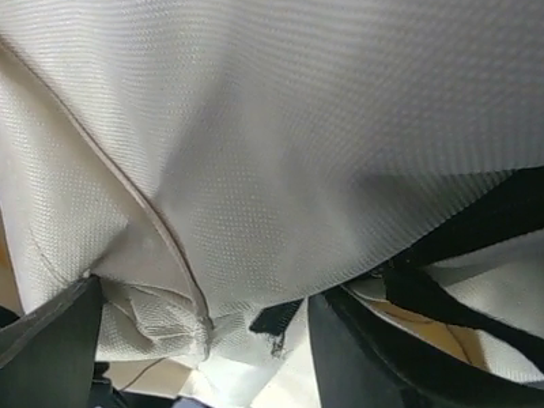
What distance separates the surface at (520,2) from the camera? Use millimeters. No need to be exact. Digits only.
66
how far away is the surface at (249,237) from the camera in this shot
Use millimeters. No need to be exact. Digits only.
120
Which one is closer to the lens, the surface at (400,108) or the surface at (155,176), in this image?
surface at (400,108)
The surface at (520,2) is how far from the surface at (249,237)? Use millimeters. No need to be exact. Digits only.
71
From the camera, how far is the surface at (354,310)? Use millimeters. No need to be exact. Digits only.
111
